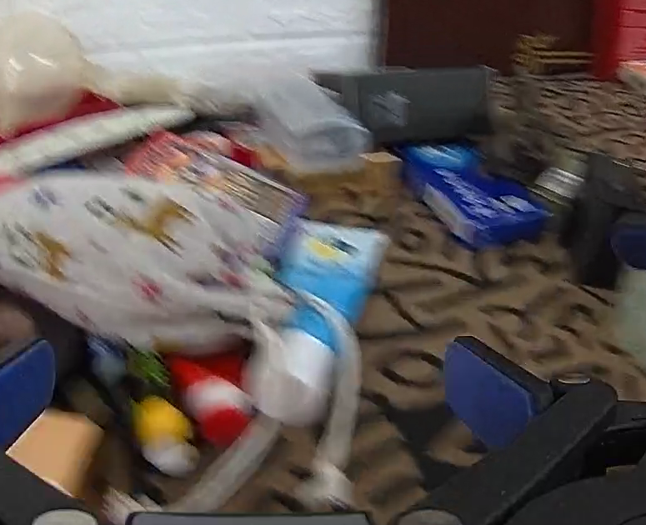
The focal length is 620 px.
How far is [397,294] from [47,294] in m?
0.16

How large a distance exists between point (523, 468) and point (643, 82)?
60.1 cm

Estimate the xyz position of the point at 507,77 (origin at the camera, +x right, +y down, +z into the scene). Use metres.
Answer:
(0.185, -0.178, 0.584)

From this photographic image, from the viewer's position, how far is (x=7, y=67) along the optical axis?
400mm

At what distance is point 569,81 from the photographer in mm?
591

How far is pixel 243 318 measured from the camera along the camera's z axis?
23.2cm

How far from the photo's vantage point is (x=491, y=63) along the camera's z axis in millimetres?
570

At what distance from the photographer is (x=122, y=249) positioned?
216mm

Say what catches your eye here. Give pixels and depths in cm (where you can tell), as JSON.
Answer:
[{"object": "light blue packet", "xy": [328, 263]}, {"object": "blue carton", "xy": [470, 192], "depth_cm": 33.7}, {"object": "patterned cloth", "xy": [424, 317], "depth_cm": 28.9}, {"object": "colourful card box", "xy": [224, 176]}, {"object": "white drawstring bag", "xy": [116, 242], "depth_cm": 21.7}, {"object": "dark grey box", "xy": [416, 97], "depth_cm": 36.3}]

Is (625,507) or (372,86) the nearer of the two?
(625,507)

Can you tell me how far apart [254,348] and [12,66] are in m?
0.32

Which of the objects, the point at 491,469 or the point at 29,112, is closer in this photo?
the point at 491,469

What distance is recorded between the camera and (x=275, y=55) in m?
0.51

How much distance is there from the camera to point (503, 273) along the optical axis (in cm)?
31.2

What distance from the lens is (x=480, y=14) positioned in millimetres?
538

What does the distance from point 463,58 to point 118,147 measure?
1.135 feet

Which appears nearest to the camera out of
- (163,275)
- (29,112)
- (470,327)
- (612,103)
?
(163,275)

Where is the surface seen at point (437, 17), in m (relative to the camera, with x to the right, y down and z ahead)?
(0.106, -0.215, 0.525)
